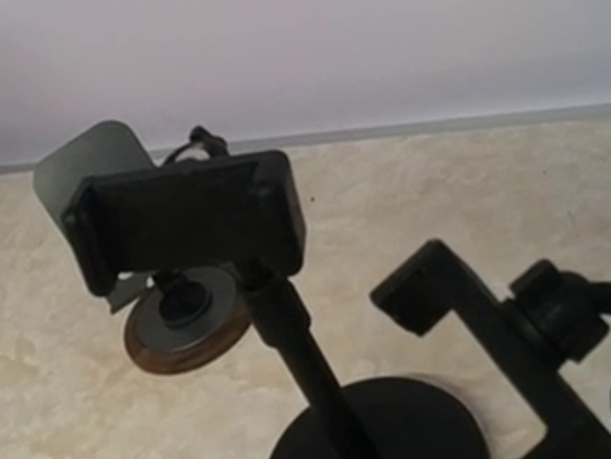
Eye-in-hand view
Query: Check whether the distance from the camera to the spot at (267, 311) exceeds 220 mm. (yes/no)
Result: Yes
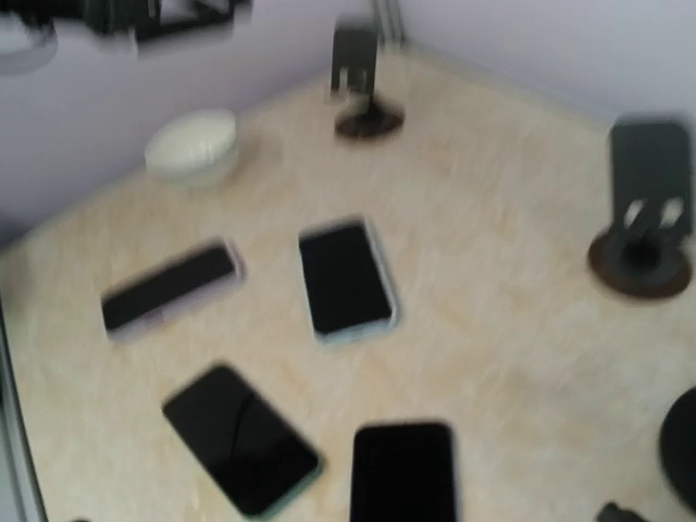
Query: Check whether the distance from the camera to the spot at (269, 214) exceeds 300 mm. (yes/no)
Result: Yes
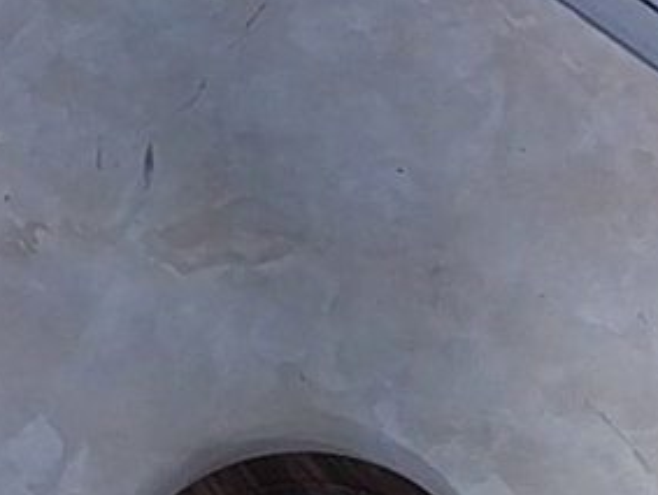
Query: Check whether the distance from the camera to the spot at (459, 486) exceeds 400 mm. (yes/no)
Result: No
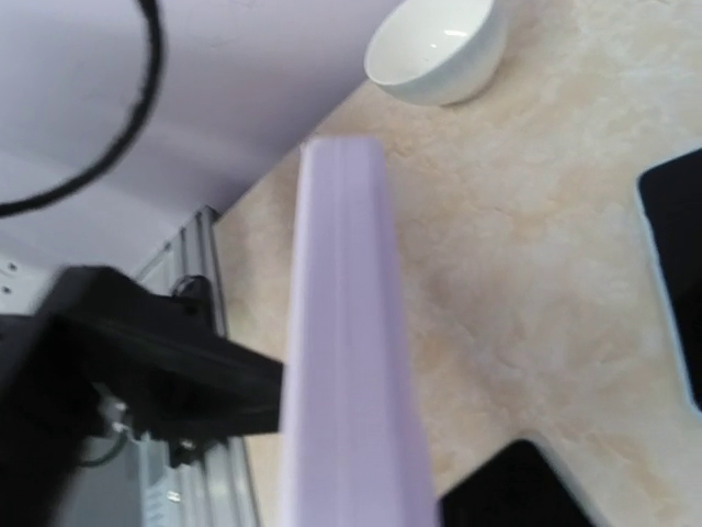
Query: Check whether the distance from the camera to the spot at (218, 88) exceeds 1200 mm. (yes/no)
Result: No
